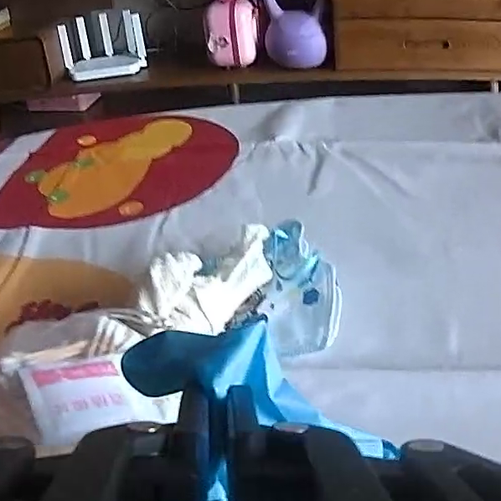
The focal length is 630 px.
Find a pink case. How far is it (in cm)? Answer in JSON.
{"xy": [234, 15], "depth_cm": 162.0}
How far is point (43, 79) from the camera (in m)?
1.806
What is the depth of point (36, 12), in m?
1.784
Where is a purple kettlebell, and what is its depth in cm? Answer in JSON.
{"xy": [295, 42], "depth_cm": 161.3}
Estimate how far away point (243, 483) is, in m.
0.097
